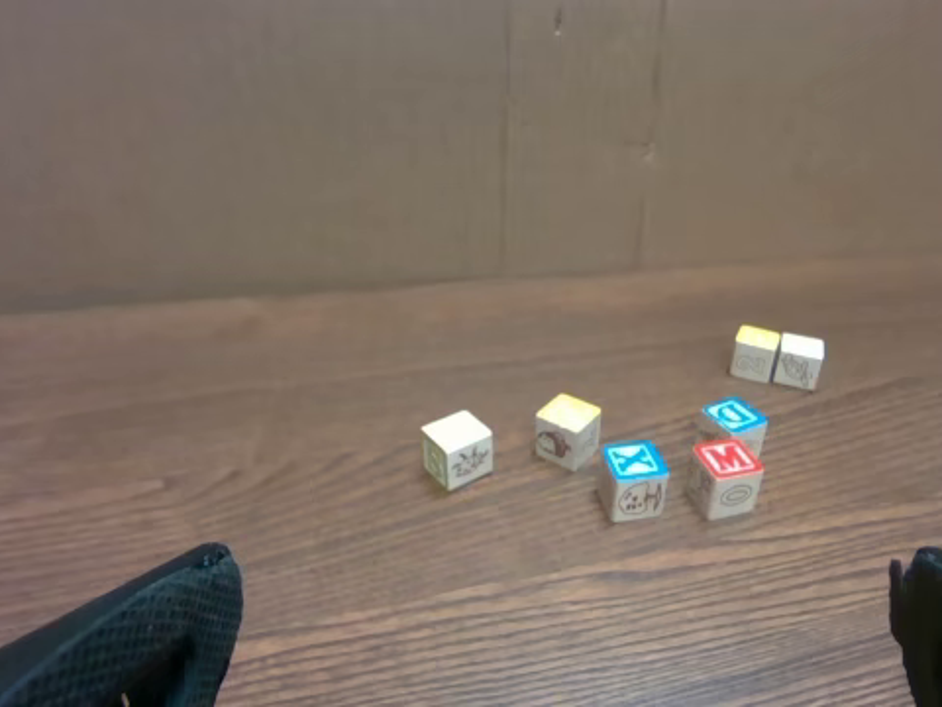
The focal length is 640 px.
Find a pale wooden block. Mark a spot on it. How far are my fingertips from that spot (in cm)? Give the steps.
Where the fingertips would meet: at (557, 581), depth ≈ 9.5 cm
Pale wooden block: at (454, 435), depth ≈ 36.1 cm
Ahead = object depth − fingertip depth = 36.1 − 9.5 = 26.6 cm
Right of the fingertips ≈ -6.1 cm
Down from the fingertips ≈ 1.1 cm
Distance = √(ahead² + right² + down²) = √(26.6² + (-6.1)² + 1.1²) = 27.3 cm
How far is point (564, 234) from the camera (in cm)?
63.8
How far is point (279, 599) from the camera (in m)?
0.294
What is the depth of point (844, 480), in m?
0.390
